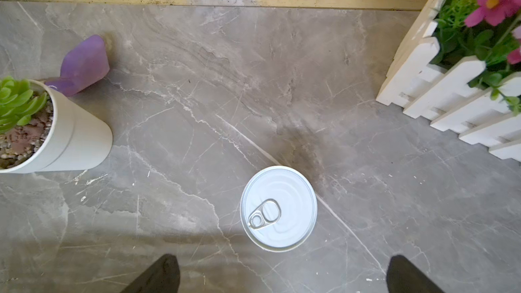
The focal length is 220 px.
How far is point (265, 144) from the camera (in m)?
0.299
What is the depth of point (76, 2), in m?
0.374
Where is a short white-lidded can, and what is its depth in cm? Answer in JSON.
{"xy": [277, 210], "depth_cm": 22.0}
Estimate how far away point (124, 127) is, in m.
0.316
